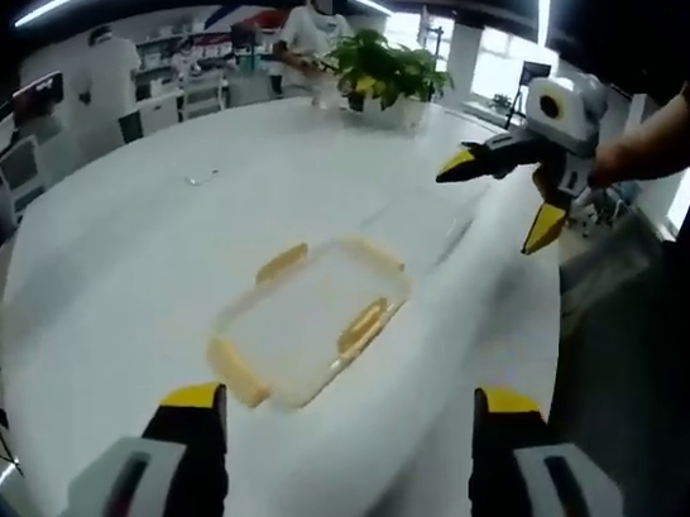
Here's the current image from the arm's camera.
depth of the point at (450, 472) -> 135 millimetres
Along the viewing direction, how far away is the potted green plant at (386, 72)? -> 638 millimetres
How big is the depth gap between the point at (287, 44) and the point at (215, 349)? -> 918 millimetres
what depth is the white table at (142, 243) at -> 281 millimetres
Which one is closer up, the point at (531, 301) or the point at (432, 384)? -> the point at (432, 384)
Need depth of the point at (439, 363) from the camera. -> 207 millimetres
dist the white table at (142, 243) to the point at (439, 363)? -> 376 millimetres
